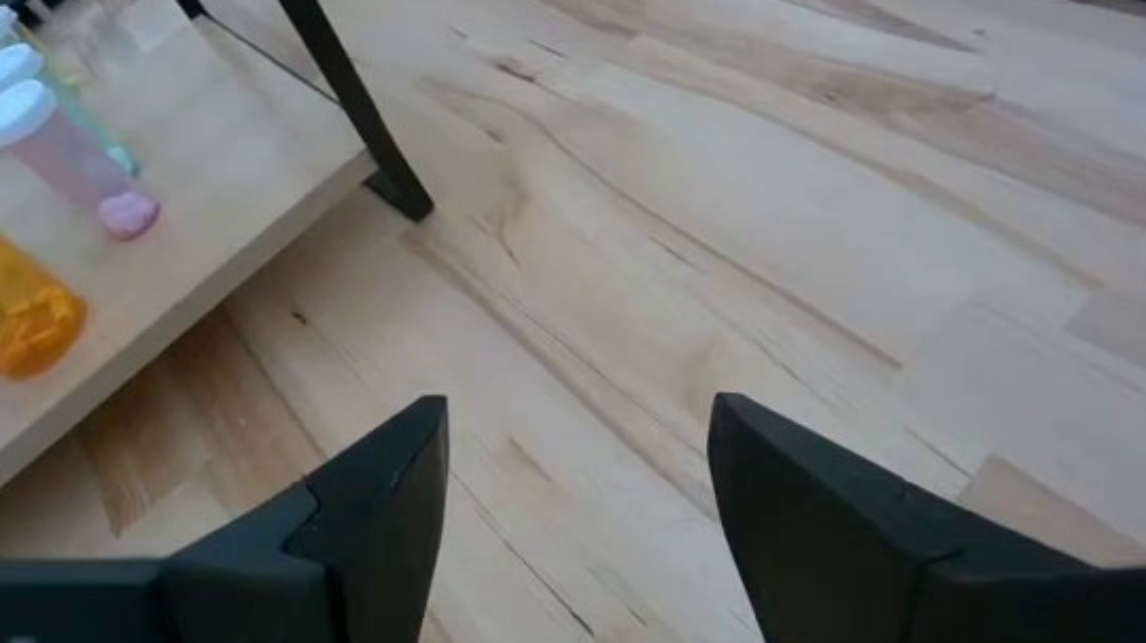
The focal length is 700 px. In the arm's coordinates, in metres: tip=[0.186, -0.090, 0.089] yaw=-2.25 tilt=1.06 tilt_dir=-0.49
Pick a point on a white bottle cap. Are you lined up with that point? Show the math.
White bottle cap: pixel (15, 113)
Where the gripper would land, going straight down: (674, 598)
Gap right in the picture ≈ -0.186 m
Gap up in the picture ≈ 0.144 m
Picture right, in the arm's axes = (cos(yaw), sin(yaw)) = (cos(-2.25), sin(-2.25)) = (-0.628, -0.778)
Picture up, in the arm's axes = (-sin(yaw), cos(yaw)) = (0.778, -0.628)
Move = gap right × picture right + gap up × picture up = -0.186 × (-0.628, -0.778) + 0.144 × (0.778, -0.628) = (0.229, 0.054) m
Target = tip + move = (0.186, -0.090) + (0.229, 0.054) = (0.415, -0.036) m
Length of the move = √(0.229² + 0.054²) = 0.235 m
Lined up (within 0.02 m)? 0.235 ≥ 0.02, so no
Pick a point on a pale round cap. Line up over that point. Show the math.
Pale round cap: pixel (11, 66)
Where the gripper would land, going straight down: (674, 598)
Gap right in the picture ≈ -0.204 m
Gap up in the picture ≈ 0.178 m
Picture right, in the arm's axes = (cos(yaw), sin(yaw)) = (cos(-2.25), sin(-2.25)) = (-0.628, -0.778)
Picture up, in the arm's axes = (-sin(yaw), cos(yaw)) = (0.778, -0.628)
Move = gap right × picture right + gap up × picture up = -0.204 × (-0.628, -0.778) + 0.178 × (0.778, -0.628) = (0.267, 0.047) m
Target = tip + move = (0.186, -0.090) + (0.267, 0.047) = (0.453, -0.043) m
Length of the move = √(0.267² + 0.047²) = 0.271 m
Lined up before the move (within 0.02 m)? 0.271 ≥ 0.02, so no
